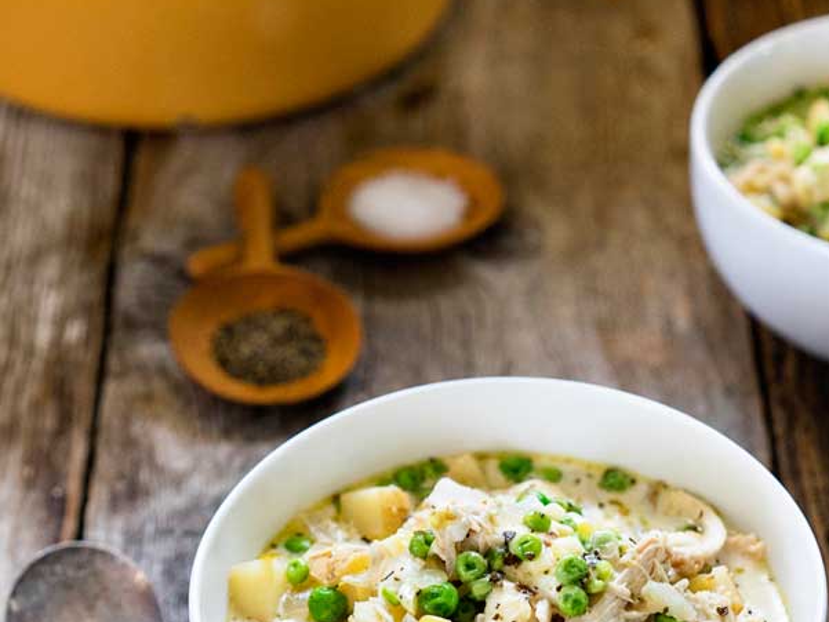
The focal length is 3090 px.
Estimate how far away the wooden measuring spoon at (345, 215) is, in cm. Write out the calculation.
Opposite edges: (199, 249), (501, 217)
Real size across the view ≈ 9.6 cm
Size in pixels = √((501 − 199)² + (249 − 217)²) = 304 px
Distance from the camera = focal length × real size ÷ size in pixels = 3090 × 9.6 ÷ 304 = 97.6 cm
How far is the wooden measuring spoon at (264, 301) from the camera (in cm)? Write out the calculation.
Opposite edges: (233, 192), (355, 366)
Real size across the view ≈ 6.5 cm
Size in pixels = √((355 − 233)² + (366 − 192)²) = 213 px
Distance from the camera = focal length × real size ÷ size in pixels = 3090 × 6.5 ÷ 213 = 94.3 cm
